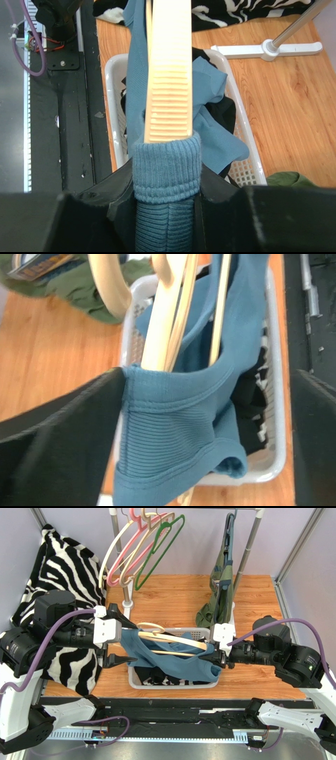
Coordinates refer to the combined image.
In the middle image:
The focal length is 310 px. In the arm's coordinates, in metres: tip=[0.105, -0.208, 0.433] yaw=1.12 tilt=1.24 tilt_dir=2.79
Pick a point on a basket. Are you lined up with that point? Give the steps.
Basket: at (272, 453)
Going straight down, the gripper lands at: (281, 434)
Error right in the image ≈ -0.006 m
Error up in the image ≈ -0.031 m
Image right, in the arm's axes = (cos(yaw), sin(yaw)) = (cos(1.12), sin(1.12)) = (0.436, 0.900)
Image up, in the arm's axes = (-sin(yaw), cos(yaw)) = (-0.900, 0.436)
Move = error right × image right + error up × image up = -0.006 × (0.436, 0.900) + (-0.031) × (-0.900, 0.436) = (0.025, -0.019) m
New position = tip + move = (0.105, -0.208) + (0.025, -0.019) = (0.130, -0.227) m
Length of the move = √(0.025² + (-0.019)²) = 0.031 m
Lined up (within 0.02 m)? 0.031 ≥ 0.02, so no
